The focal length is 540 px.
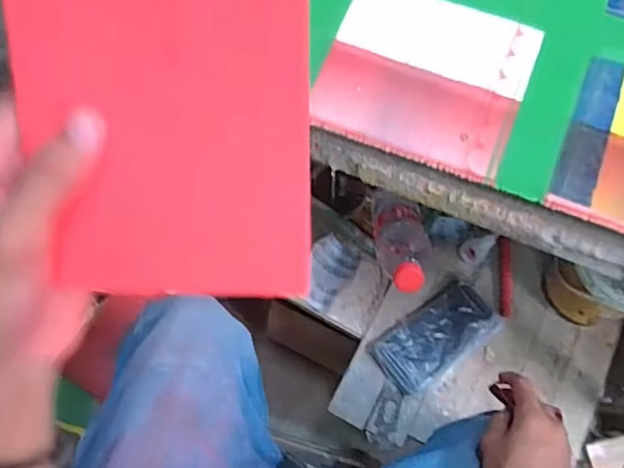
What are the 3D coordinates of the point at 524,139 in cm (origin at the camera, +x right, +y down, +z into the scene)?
(17.6, -7.6, 47.4)

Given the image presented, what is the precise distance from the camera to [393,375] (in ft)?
2.261

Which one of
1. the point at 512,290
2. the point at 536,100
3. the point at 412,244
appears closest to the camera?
the point at 536,100

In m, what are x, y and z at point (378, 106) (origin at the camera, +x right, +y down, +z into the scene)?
(0.054, -0.105, 0.474)

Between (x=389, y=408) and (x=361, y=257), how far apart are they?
209 millimetres

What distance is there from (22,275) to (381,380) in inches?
22.34

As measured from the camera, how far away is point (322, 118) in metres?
0.467

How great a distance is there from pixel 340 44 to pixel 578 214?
0.808ft

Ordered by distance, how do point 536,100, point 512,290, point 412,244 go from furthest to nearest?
point 512,290, point 412,244, point 536,100

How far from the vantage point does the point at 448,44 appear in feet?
1.680

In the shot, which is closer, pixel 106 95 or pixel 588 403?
pixel 106 95

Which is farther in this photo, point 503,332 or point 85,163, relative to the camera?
point 503,332

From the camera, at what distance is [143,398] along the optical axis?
0.426 meters

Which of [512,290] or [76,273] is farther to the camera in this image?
[512,290]

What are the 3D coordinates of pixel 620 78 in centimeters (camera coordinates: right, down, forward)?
(26.5, -13.1, 50.3)

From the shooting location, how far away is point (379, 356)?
2.296 feet

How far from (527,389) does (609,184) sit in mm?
184

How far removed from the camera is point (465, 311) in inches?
28.53

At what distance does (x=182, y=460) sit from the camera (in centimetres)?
40.3

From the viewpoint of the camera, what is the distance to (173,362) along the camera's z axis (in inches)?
17.87

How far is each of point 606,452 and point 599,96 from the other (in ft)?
1.495

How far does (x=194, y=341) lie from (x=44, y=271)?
11.33 inches

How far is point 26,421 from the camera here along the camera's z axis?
221 millimetres
